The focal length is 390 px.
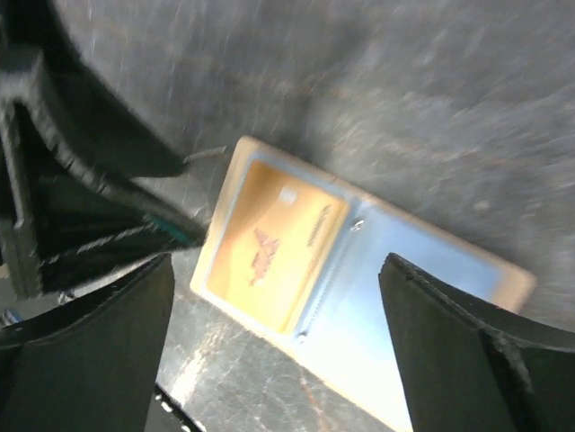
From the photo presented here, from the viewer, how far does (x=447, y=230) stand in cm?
18.4

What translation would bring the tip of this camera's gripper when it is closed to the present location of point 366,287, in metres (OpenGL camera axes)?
(0.044, -0.019, -0.047)

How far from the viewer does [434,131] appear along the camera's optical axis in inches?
7.16

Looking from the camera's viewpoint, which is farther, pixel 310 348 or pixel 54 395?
pixel 310 348

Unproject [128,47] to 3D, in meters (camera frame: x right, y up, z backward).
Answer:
(-0.104, 0.110, -0.251)

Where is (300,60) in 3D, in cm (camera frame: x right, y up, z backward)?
(0.7, 8.1, -20.4)

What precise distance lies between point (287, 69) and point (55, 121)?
0.13 meters

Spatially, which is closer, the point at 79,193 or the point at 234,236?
the point at 79,193

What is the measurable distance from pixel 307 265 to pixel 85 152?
0.12m

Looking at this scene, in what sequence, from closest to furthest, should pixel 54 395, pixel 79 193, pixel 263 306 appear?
pixel 54 395 < pixel 79 193 < pixel 263 306

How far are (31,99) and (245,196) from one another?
0.400 feet

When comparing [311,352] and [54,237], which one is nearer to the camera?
[54,237]

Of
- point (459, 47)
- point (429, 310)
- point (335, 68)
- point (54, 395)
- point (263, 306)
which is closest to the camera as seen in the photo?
point (54, 395)

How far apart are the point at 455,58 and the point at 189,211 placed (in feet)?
0.56

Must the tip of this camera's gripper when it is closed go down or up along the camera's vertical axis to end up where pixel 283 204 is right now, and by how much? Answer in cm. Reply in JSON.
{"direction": "up", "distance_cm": 2.3}

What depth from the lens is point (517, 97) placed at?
0.547 ft

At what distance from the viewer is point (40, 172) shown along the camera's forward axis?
13.5cm

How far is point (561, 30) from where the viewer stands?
158 mm

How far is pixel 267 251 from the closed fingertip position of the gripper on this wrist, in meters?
0.07

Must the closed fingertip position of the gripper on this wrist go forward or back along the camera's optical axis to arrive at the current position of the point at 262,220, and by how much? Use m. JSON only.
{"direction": "forward", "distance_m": 0.064}

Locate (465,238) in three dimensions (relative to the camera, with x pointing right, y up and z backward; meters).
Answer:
(0.083, -0.010, -0.182)

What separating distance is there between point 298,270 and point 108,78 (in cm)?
18.5

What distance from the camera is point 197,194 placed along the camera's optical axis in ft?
0.79

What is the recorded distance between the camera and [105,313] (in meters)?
0.09

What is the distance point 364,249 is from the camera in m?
0.20

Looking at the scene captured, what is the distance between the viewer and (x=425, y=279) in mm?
113
